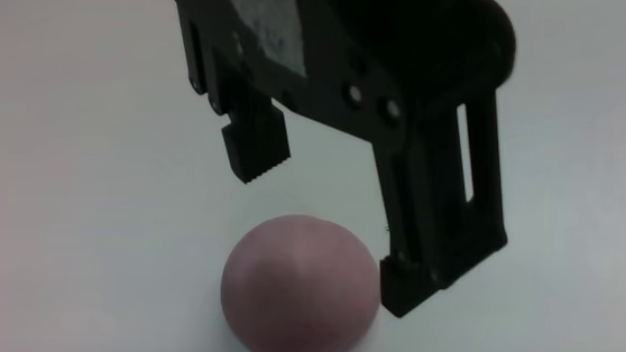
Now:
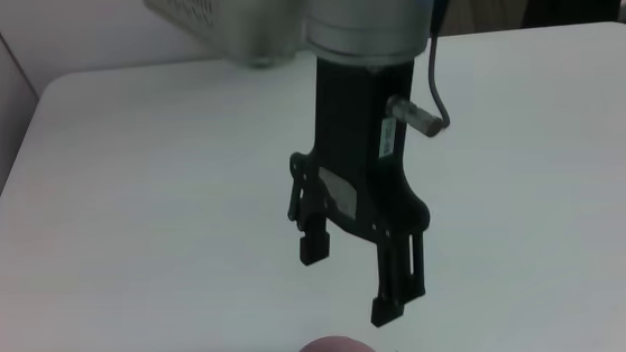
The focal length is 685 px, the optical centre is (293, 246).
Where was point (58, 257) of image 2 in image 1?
out of view
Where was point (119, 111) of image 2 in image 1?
out of view
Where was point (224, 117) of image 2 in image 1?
out of view
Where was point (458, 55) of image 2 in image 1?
out of view
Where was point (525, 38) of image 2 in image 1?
out of view
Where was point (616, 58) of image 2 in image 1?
out of view
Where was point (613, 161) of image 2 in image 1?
out of view
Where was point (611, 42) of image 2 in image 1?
out of view
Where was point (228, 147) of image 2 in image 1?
out of view
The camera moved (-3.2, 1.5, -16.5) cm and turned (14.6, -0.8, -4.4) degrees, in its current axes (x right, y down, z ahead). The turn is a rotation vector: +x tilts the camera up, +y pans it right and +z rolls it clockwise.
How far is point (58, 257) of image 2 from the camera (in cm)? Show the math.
Same point in image 1: out of view, so can't triangulate
Depth ≈ 66.7 cm
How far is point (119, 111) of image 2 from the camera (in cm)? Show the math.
Same point in image 1: out of view, so can't triangulate
Depth ≈ 78.5 cm
